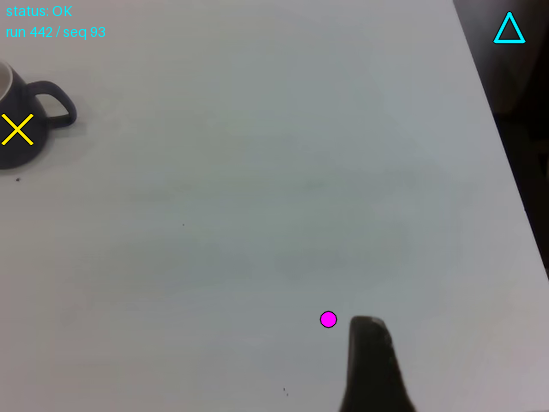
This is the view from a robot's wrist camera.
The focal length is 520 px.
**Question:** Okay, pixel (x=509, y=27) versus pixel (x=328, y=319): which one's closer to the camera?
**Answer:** pixel (x=328, y=319)

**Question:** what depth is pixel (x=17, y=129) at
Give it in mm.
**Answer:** 520

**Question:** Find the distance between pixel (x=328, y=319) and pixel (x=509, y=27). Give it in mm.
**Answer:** 865

